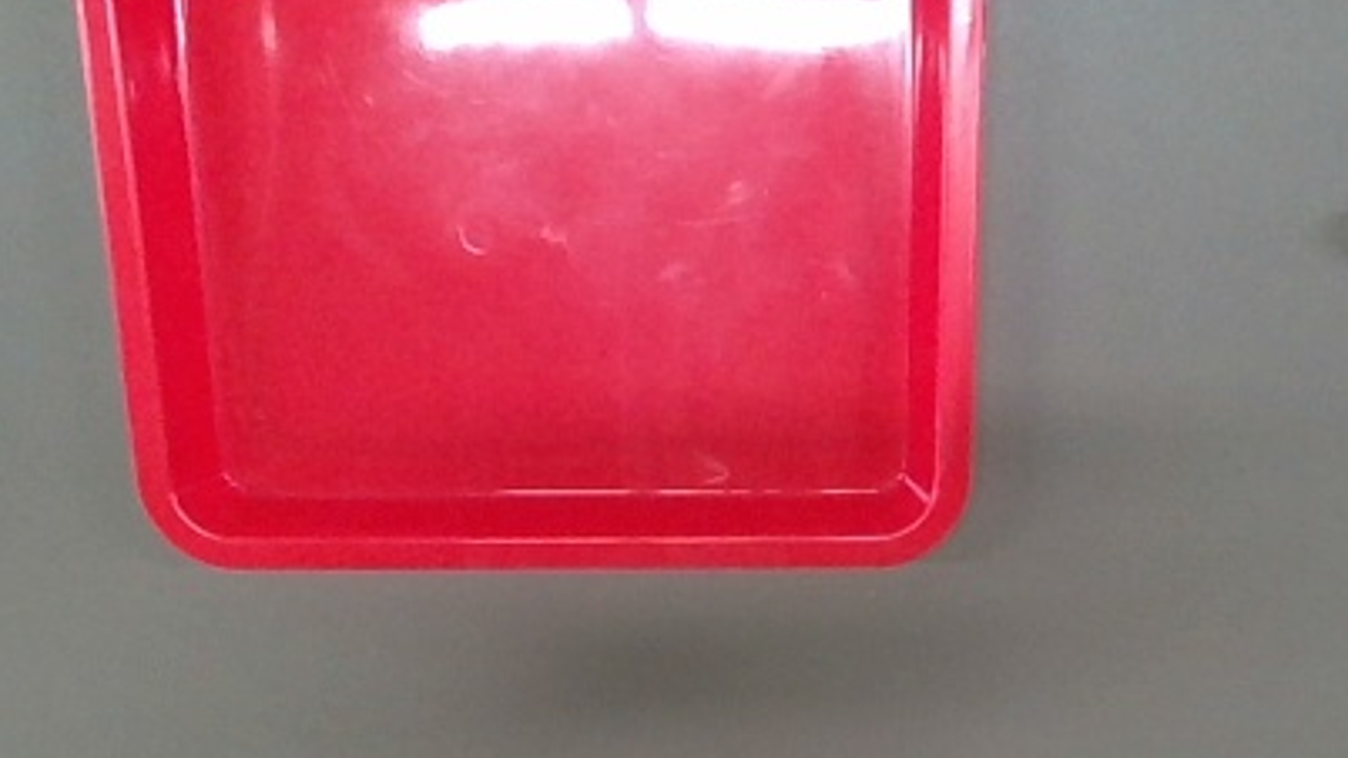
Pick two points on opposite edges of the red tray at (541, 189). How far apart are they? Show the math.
True size ≈ 33.2 cm
Opposite edges: (105, 214), (977, 214)
Size in the image = 977 - 105 = 872 px
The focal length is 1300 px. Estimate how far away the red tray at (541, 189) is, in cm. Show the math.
Distance = focal length * true size / size in the image = 1300 * 33.2 / 872 = 49.5 cm
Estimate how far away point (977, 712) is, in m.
0.574
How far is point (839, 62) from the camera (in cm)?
50.5
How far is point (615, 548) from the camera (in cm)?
52.4
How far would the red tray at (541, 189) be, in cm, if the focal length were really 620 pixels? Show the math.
Distance = focal length * true size / size in the image = 620 * 33.2 / 872 = 23.6 cm
